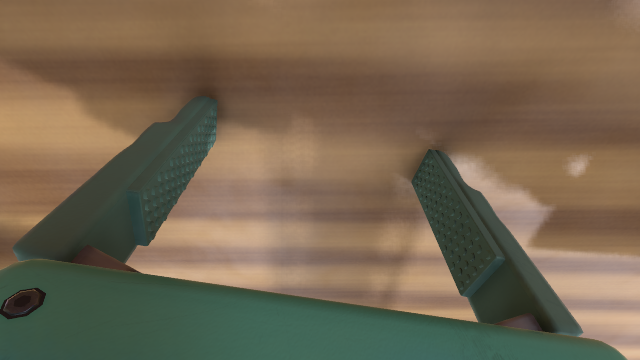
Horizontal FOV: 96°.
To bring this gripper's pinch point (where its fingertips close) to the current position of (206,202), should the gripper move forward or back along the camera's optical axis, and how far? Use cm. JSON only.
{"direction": "forward", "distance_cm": 2.3}

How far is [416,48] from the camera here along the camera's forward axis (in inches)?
4.70

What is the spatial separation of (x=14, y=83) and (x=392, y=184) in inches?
7.31

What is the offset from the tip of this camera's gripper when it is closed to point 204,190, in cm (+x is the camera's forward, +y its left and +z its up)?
(1.8, 6.7, -2.4)

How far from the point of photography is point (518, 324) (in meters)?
0.074

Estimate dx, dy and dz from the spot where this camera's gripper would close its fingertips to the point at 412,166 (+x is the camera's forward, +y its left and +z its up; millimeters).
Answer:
(8, -48, -11)

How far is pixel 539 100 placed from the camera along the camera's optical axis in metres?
0.132

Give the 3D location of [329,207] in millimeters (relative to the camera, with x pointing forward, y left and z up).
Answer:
(170, -6, -16)

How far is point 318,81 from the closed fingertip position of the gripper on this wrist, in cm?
3.1

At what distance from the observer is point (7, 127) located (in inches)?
5.55

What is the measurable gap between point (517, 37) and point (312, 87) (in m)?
0.086

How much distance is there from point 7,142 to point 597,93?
285 millimetres

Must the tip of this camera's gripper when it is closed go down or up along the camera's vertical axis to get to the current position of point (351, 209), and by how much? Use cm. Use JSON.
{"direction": "down", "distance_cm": 3.5}

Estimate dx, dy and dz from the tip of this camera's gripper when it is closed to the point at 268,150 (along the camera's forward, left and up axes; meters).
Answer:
(0.003, 0.028, -0.003)

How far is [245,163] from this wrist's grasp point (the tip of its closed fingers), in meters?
0.043

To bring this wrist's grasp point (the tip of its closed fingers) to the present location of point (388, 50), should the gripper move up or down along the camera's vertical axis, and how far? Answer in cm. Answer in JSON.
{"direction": "up", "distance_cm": 3.6}

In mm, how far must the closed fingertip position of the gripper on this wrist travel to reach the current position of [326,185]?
26

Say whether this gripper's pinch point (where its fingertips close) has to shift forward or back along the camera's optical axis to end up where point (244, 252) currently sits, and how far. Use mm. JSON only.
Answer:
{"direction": "forward", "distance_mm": 48}

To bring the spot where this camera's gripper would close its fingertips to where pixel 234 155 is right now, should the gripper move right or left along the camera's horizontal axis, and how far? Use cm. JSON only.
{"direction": "left", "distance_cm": 4.6}

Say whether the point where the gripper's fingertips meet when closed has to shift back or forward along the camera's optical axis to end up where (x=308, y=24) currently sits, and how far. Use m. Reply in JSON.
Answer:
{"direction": "back", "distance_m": 0.031}
